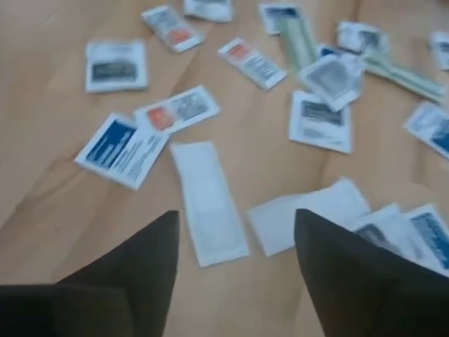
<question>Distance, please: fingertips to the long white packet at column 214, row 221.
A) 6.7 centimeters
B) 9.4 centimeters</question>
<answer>B)</answer>
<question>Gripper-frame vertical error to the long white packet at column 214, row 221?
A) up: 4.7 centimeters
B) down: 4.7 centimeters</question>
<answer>B)</answer>
